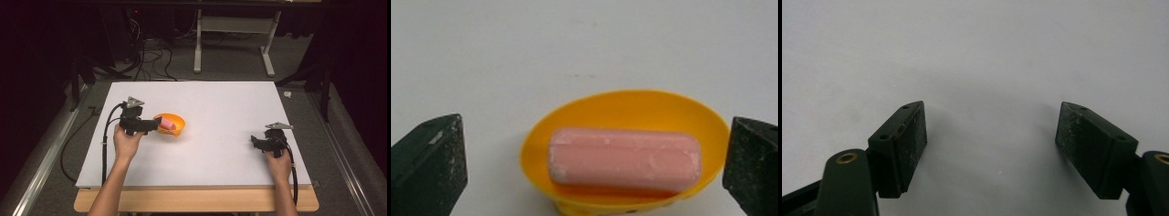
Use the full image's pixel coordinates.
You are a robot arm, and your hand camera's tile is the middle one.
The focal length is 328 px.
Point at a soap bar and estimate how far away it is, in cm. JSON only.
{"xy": [625, 159], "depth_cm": 15.9}
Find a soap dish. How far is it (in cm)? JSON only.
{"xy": [699, 120], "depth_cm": 20.5}
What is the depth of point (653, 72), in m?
0.300
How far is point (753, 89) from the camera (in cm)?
29.5
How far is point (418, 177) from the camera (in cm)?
7.0
